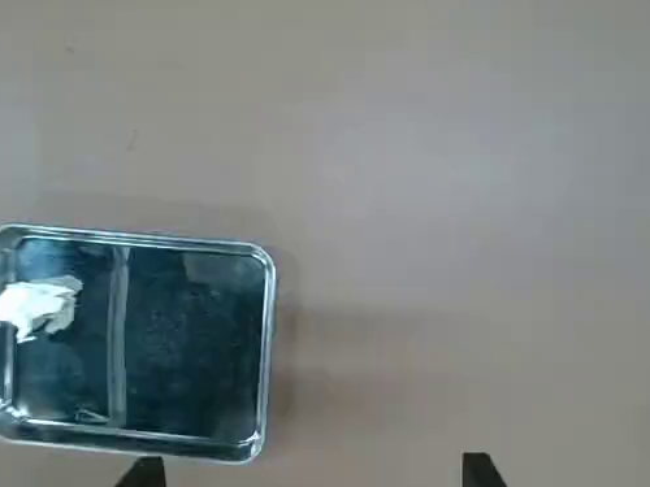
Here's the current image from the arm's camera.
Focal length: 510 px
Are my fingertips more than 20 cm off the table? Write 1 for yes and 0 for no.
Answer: 1.
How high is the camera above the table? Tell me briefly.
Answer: The lens's height over the table is 45.1 cm.
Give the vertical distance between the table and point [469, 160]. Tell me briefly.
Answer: Relative to the table, the height of point [469, 160] is 0.0 cm.
